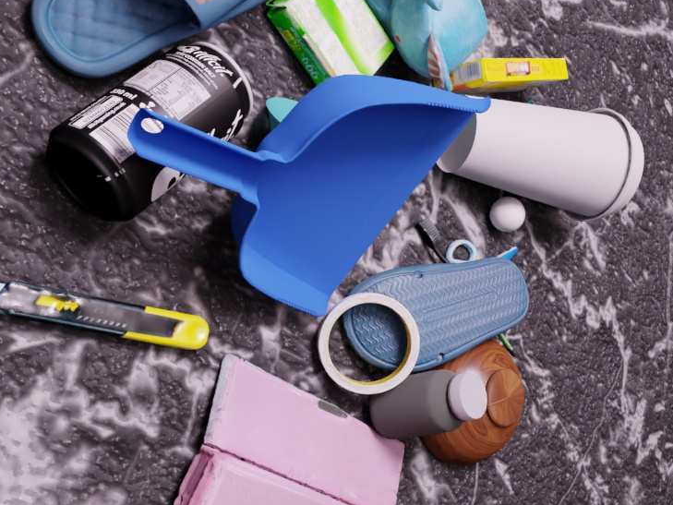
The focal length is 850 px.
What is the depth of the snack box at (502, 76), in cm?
94.5
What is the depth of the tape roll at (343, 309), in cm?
78.8
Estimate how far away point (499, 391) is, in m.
0.865
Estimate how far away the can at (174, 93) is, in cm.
63.8
